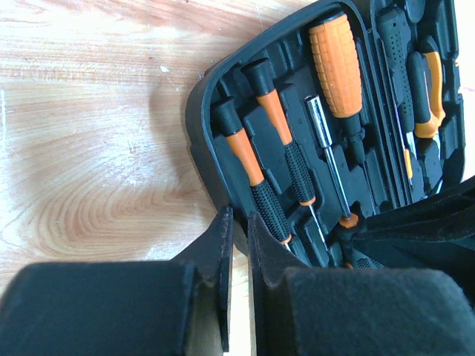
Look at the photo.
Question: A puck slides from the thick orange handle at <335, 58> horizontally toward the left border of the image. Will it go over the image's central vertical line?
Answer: Yes

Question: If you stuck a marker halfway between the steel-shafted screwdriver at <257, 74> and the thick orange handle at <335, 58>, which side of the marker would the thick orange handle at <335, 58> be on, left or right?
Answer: Right

